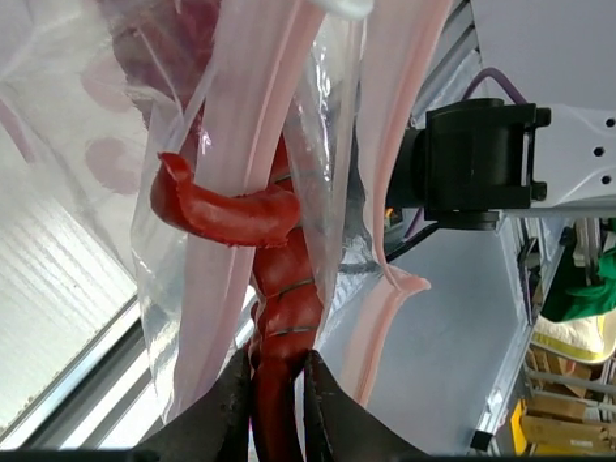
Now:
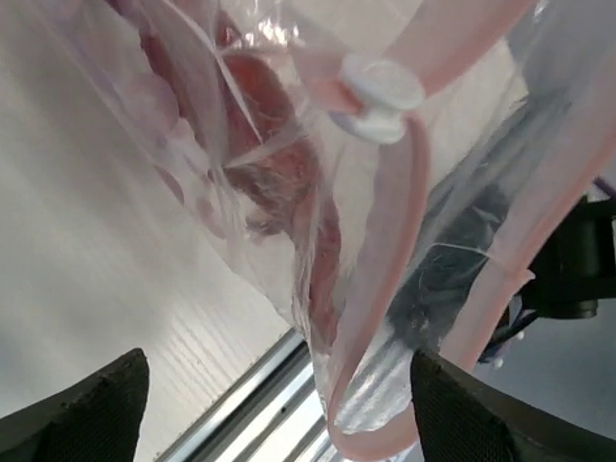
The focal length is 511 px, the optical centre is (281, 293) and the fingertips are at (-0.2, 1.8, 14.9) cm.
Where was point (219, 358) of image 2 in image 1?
[103, 281]
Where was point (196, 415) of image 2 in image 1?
[77, 349]
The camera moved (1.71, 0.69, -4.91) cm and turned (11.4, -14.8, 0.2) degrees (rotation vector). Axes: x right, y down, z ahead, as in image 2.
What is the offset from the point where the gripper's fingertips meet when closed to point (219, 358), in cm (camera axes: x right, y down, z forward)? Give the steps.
Match in image 1: (103, 281)
Lens distortion: small
Without the rotation = (103, 281) rotated by (-11.4, 14.8, -0.2) degrees = (241, 382)
Disparity in y = 382 − 358 = 24 px
Pixels from centre = 382 − 293 = 89 px
Depth = (focal length × move down − pixels from centre × move ahead) / disparity = (511 × 0.69 − 89 × (-4.91)) / 24 = (352.59 − (-436.99)) / 24 = 789.58 / 24 = 32.9 cm
Right of the camera = (x − centre x) × depth / focal length = (219 − 281) × 32.9 / 511 = -4.0 cm
Down from the camera = (y − centre y) × depth / focal length = (358 − 293) × 32.9 / 511 = 4.2 cm
Offset = (right, down, depth) − fingertips = (-4.0, 4.2, 32.9) − (-0.2, 1.8, 14.9) = (-3.8, 2.4, 18.0) cm
Would closing now pinch that exact spot? no
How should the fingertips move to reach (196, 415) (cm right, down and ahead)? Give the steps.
Match in image 1: (77, 349)
Lens distortion: small
Without the rotation = (77, 349) rotated by (-11.4, 14.8, -0.2) degrees = (214, 449)
Disparity in y = 449 − 415 = 34 px
Pixels from centre = 449 − 293 = 156 px
Depth = (focal length × move down − pixels from centre × move ahead) / disparity = (511 × 0.69 − 156 × (-4.91)) / 34 = (352.59 − (-765.96)) / 34 = 1118.55 / 34 = 32.9 cm
Right of the camera = (x − centre x) × depth / focal length = (196 − 281) × 32.9 / 511 = -5.5 cm
Down from the camera = (y − centre y) × depth / focal length = (415 − 293) × 32.9 / 511 = 7.9 cm
Offset = (right, down, depth) − fingertips = (-5.5, 7.9, 32.9) − (-0.2, 1.8, 14.9) = (-5.3, 6.1, 18.0) cm
Would closing now pinch that exact spot? no
